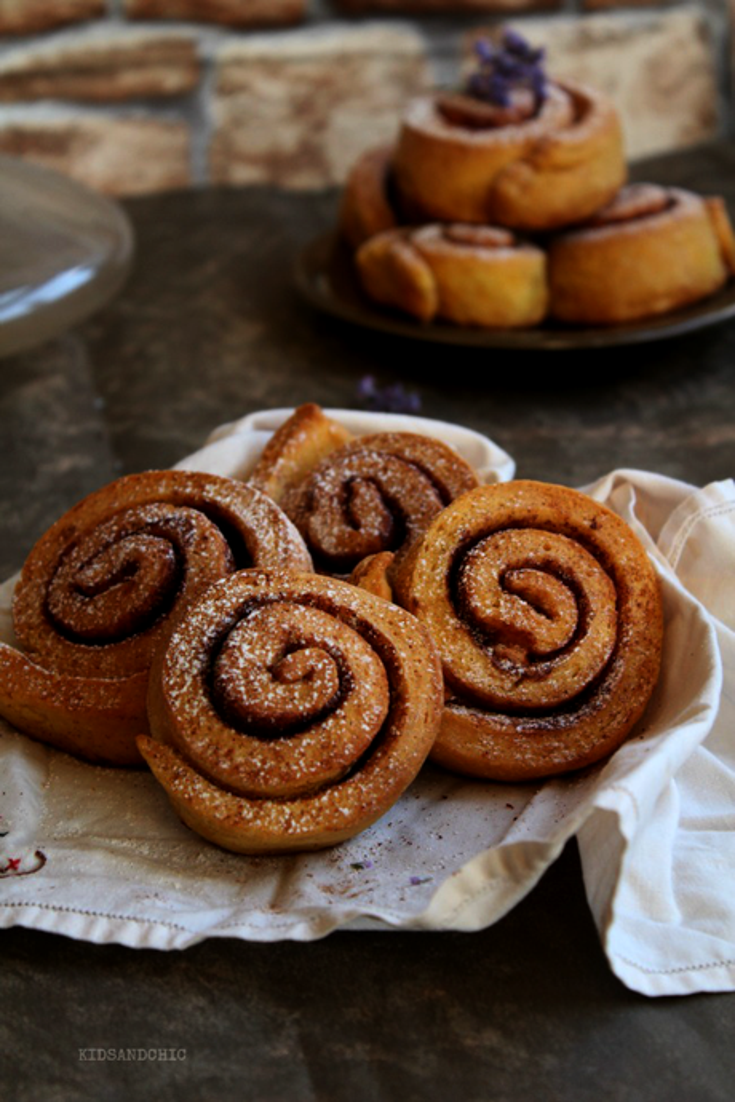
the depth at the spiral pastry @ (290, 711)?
Looks like 20.4 in.
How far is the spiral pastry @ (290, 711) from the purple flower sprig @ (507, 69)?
The distance is about 18.6 in.
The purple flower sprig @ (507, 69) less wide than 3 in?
yes
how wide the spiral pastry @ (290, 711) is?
It's about 3.4 in across.
